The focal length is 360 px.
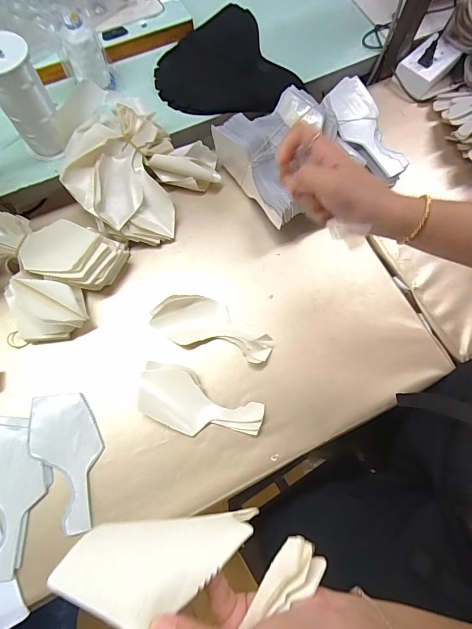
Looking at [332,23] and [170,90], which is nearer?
[170,90]

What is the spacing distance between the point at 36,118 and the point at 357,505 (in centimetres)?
78.6

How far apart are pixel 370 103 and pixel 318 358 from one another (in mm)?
448

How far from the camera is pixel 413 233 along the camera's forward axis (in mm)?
342

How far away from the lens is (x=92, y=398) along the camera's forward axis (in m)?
0.526

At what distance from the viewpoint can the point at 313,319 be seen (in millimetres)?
570

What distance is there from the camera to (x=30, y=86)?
0.518m

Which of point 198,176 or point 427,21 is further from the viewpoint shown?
point 427,21

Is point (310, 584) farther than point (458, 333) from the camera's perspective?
No

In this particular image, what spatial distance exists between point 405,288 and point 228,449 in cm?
37.4

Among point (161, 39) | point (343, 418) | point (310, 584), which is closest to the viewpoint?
point (310, 584)

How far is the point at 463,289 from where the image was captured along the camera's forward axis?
568mm

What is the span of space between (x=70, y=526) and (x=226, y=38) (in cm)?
83.0

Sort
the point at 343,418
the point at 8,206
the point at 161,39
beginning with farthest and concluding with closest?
the point at 161,39, the point at 8,206, the point at 343,418

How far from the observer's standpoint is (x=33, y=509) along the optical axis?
47.8cm

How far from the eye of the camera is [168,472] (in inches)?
19.51

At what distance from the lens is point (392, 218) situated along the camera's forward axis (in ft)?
1.096

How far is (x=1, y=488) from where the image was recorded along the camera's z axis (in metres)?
0.481

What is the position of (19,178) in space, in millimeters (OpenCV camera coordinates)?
(-356, -223, 598)

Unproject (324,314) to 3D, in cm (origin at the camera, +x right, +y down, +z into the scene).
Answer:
(14.0, 0.0, 57.3)

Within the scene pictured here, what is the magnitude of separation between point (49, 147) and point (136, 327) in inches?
13.12

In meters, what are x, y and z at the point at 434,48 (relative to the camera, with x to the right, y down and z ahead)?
(0.355, -0.476, 0.653)

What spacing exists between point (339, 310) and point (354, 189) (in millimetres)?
276
